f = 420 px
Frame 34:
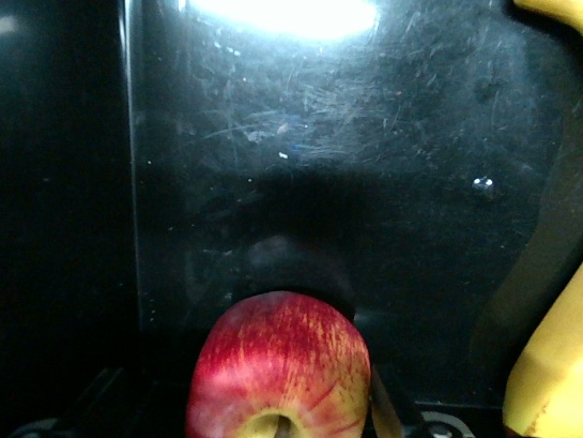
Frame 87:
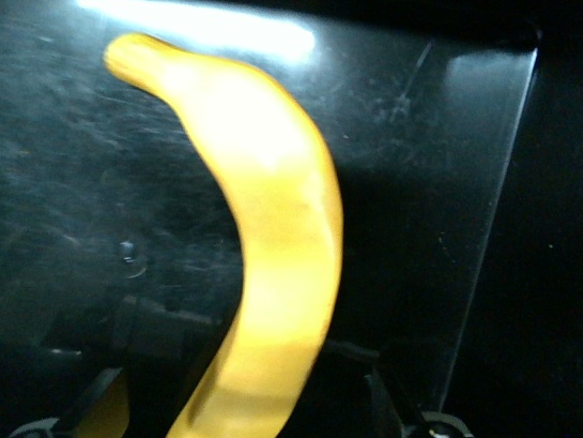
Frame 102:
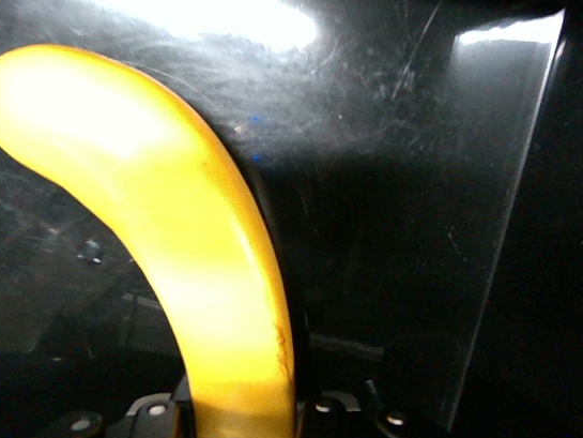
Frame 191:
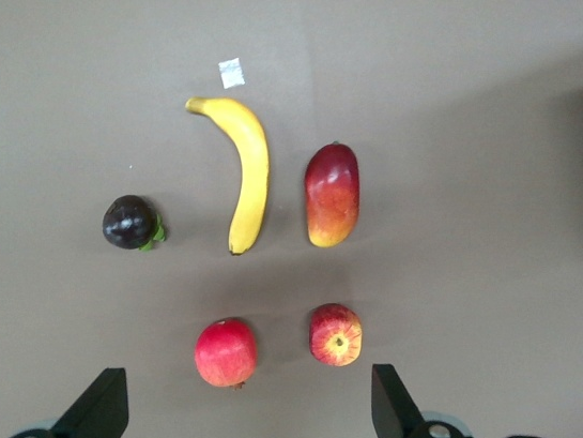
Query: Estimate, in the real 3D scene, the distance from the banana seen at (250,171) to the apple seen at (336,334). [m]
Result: Around 0.21 m, point to point.
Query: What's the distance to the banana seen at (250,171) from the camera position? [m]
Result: About 0.47 m from the camera.
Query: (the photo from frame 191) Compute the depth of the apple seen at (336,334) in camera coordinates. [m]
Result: Approximately 0.49 m.
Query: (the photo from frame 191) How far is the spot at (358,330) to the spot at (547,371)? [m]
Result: About 0.31 m, straight-line.
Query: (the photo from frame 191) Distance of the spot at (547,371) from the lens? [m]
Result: Somewhere near 0.59 m.
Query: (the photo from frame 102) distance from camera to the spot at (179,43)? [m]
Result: Estimated at 0.13 m.
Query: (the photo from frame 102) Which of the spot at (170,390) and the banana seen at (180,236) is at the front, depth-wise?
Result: The banana seen at (180,236) is nearer the lens.
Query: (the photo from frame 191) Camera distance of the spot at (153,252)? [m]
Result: Estimated at 0.51 m.
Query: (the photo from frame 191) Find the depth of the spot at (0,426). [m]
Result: Around 0.55 m.
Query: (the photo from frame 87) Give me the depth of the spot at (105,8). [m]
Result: Its depth is about 0.14 m.
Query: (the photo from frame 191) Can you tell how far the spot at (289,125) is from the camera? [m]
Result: Estimated at 0.49 m.
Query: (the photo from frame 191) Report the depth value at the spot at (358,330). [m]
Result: Somewhere near 0.49 m.
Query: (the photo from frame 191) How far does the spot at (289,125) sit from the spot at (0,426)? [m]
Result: It comes to 0.56 m.
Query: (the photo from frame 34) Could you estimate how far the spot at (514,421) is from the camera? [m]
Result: Roughly 0.18 m.
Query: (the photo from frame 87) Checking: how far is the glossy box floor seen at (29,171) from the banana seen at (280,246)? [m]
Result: Around 0.11 m, point to point.
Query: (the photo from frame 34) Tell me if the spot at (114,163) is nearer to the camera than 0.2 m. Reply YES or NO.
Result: YES.
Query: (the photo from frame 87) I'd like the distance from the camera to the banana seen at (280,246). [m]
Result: I'd estimate 0.13 m.
